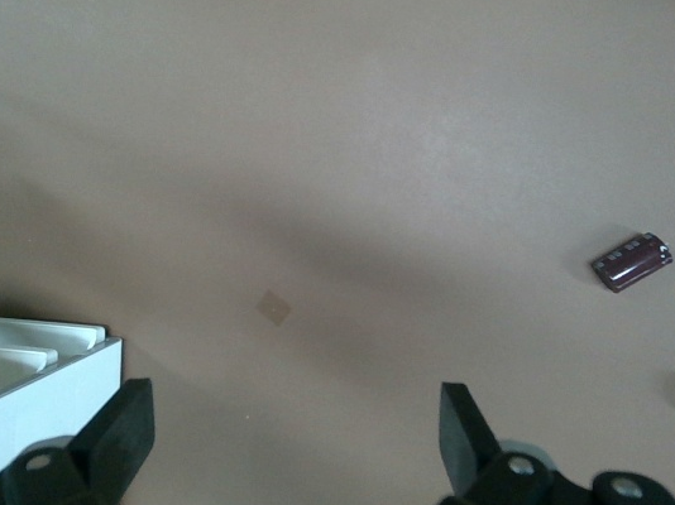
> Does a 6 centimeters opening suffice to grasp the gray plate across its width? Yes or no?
Gray plate not found.
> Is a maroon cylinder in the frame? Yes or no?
Yes.
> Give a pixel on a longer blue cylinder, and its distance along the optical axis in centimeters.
Not in view.
